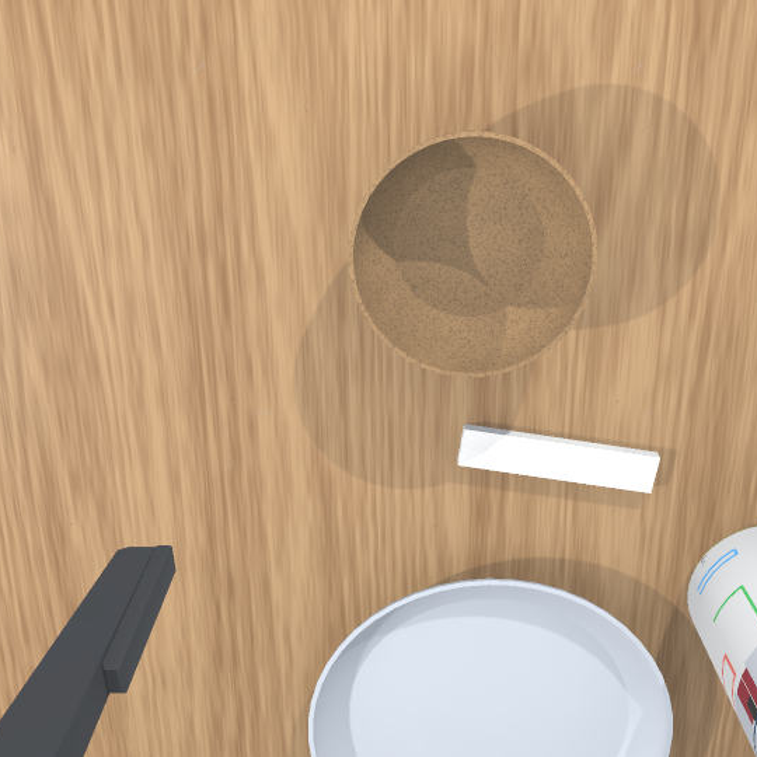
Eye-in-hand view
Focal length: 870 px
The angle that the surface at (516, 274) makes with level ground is 0°.
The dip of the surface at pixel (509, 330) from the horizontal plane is 56°.
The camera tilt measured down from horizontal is 70°.
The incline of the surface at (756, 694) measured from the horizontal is 90°.
